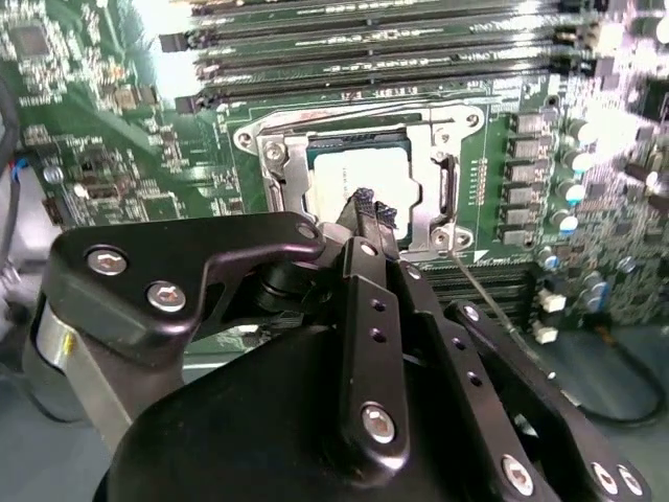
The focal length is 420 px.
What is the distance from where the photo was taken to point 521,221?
7.26 inches

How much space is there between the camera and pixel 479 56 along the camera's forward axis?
0.510 ft

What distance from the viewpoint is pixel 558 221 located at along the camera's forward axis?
186 mm

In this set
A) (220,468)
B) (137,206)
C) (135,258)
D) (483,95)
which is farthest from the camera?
(137,206)

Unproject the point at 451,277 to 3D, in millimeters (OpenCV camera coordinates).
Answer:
(59, 14, 206)

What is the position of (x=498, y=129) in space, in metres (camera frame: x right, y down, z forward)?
(0.068, -0.049, 0.171)

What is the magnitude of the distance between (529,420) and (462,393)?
0.031 meters

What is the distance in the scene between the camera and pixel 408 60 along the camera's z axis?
0.511ft

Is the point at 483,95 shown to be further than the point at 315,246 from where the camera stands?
Yes

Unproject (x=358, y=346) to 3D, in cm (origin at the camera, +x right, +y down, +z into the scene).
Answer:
(0.5, 1.8, 7.6)

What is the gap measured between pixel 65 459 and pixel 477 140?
9.11 inches

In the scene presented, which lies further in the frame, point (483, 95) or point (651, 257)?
point (651, 257)

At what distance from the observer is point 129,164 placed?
0.180 meters

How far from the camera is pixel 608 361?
20.6 cm

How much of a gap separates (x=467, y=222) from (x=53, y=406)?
22.7cm

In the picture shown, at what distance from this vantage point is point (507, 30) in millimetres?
150

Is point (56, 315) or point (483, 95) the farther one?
point (483, 95)

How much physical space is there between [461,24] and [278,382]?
0.142m

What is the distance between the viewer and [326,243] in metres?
0.124

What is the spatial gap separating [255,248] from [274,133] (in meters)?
0.087

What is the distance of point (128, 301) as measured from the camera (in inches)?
2.61

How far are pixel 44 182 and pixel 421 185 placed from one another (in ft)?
0.547

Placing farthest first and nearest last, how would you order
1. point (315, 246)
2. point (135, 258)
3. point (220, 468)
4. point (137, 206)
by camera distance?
point (137, 206), point (315, 246), point (135, 258), point (220, 468)
